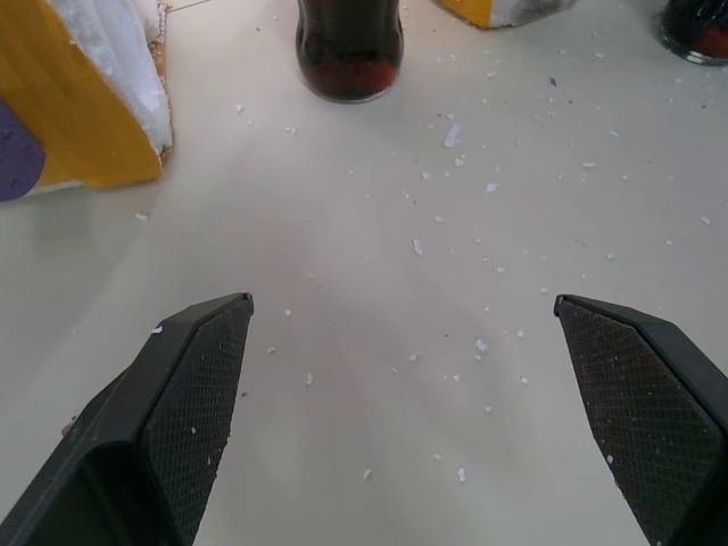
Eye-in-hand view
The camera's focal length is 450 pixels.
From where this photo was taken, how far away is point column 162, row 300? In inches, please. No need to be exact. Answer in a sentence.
The distance between the lens and point column 162, row 300 is 7 inches.
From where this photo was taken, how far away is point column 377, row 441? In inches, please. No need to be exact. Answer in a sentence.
The distance between the lens and point column 377, row 441 is 6 inches.
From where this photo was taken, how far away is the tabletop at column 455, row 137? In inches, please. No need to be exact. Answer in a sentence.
The distance between the lens and the tabletop at column 455, row 137 is 9 inches.
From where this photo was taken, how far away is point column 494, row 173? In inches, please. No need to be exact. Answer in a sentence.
The distance between the lens and point column 494, row 173 is 8 inches.
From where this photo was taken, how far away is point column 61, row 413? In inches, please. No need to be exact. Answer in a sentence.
The distance between the lens and point column 61, row 413 is 6 inches.
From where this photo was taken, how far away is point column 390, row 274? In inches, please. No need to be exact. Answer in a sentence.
The distance between the lens and point column 390, row 274 is 7 inches.
